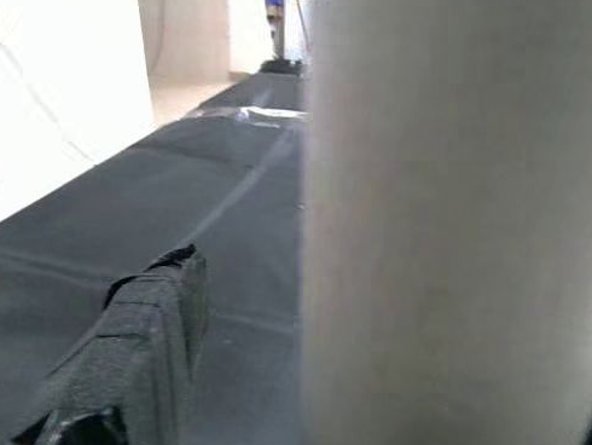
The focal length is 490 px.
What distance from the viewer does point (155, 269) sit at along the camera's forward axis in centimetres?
9.3

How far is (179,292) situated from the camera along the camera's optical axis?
0.082m

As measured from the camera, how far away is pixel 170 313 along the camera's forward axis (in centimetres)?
7.7

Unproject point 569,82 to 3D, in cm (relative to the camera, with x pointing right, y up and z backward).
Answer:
(2.4, 1.2, -4.2)

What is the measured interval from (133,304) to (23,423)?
21mm

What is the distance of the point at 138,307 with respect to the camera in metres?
0.075

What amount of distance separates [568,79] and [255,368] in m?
0.202

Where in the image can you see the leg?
(486,231)

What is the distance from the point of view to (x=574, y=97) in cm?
4.2

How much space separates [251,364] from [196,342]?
13.9 centimetres

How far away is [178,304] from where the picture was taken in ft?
0.264

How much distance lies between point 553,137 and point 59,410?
6.3cm

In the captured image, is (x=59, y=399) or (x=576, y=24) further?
(x=59, y=399)

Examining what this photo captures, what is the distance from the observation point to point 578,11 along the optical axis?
39 mm

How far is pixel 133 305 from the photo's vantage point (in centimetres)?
7.5

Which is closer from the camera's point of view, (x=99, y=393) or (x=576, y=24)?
(x=576, y=24)

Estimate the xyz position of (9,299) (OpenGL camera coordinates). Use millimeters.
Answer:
(-153, -41, -260)
